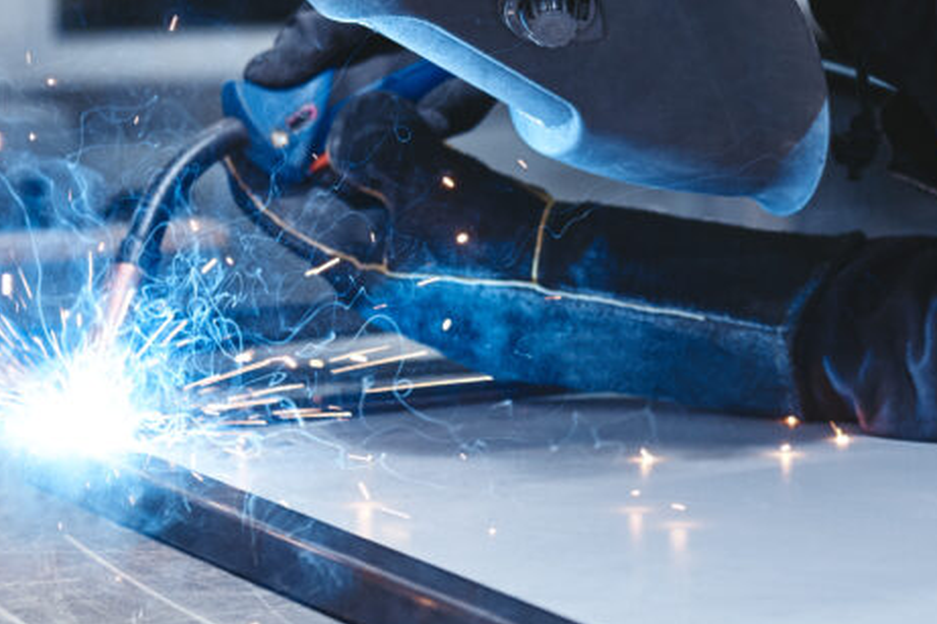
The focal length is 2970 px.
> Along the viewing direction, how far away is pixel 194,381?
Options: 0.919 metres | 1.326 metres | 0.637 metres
1.326 metres
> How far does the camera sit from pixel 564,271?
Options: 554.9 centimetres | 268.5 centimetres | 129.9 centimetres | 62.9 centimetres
129.9 centimetres
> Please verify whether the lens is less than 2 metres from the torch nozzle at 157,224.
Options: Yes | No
Yes
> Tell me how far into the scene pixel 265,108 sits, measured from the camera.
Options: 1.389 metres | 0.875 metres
1.389 metres
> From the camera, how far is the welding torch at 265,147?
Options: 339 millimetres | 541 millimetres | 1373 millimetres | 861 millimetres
1373 millimetres
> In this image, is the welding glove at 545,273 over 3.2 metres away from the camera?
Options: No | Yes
No
